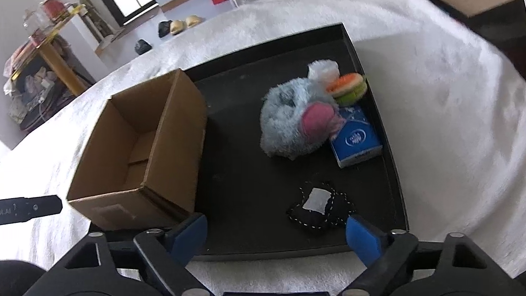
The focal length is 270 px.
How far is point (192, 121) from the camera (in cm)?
34.5
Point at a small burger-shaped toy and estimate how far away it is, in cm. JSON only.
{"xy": [347, 89], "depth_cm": 29.4}
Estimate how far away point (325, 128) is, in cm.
28.0
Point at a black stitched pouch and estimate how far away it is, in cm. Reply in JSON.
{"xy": [320, 207], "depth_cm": 25.2}
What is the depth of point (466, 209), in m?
0.21
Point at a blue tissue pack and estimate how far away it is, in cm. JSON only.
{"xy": [356, 141], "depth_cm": 27.5}
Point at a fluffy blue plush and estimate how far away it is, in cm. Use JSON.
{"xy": [294, 119], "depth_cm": 26.5}
